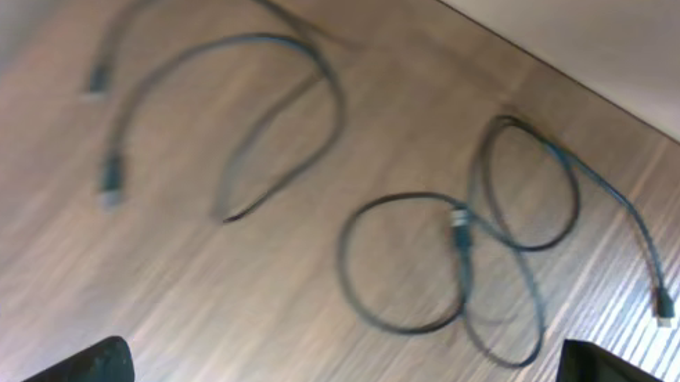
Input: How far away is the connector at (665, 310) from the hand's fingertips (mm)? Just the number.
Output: 343
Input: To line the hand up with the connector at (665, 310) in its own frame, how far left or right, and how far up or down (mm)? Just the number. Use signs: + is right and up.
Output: 236, -147
